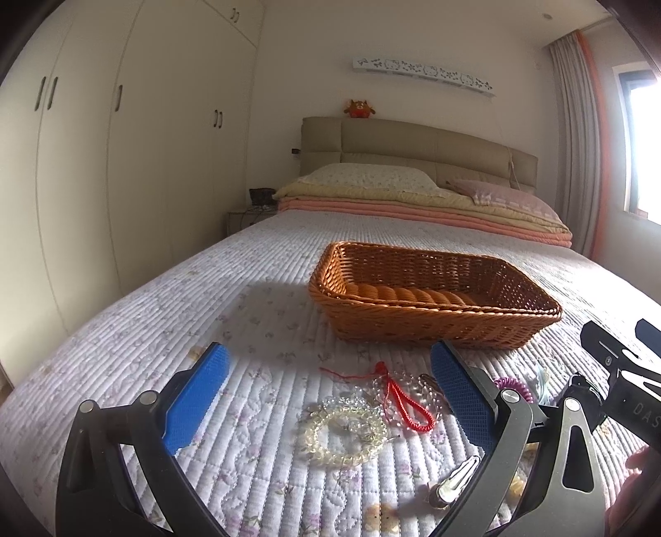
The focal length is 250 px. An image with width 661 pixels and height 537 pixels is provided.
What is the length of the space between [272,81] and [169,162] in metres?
1.191

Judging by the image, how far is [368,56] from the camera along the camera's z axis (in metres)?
1.406

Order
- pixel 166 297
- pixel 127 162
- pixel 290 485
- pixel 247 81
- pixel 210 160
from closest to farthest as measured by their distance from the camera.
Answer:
pixel 290 485, pixel 166 297, pixel 127 162, pixel 210 160, pixel 247 81

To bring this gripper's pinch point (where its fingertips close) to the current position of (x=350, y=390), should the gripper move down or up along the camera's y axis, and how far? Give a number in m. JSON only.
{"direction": "down", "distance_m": 0.061}

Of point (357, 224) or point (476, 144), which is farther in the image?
point (476, 144)

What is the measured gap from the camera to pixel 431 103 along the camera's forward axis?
4.994ft

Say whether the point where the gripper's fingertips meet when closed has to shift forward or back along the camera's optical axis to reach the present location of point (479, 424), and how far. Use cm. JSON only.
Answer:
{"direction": "back", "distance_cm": 6.9}

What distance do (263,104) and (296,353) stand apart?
2107 millimetres

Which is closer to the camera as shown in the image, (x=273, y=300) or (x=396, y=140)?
(x=273, y=300)

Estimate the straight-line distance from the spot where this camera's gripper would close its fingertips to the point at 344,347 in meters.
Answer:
0.126

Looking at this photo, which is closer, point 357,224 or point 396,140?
point 357,224

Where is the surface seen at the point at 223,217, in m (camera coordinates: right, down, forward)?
(-0.765, -0.401, 1.676)

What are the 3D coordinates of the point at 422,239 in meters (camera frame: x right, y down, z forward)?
(0.283, -0.107, 0.754)

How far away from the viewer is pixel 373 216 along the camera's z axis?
1137 mm

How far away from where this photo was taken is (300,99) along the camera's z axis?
1.643 metres

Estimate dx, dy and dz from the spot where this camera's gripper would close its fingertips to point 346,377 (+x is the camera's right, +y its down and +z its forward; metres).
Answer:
(0.014, 0.054, 0.075)

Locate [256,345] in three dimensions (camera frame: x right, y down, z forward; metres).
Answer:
(-0.074, 0.072, 0.240)

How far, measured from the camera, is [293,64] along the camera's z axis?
1.528 metres

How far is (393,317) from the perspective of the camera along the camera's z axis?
21.2cm

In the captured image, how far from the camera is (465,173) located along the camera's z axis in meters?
1.516

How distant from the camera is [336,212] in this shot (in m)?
1.146

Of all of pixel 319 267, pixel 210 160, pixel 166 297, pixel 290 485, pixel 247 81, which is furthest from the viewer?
pixel 247 81

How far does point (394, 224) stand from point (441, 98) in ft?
4.667

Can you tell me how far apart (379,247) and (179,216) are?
50.31 inches

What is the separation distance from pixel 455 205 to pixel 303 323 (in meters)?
1.108

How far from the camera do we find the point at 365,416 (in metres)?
0.166

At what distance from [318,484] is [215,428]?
0.271 feet
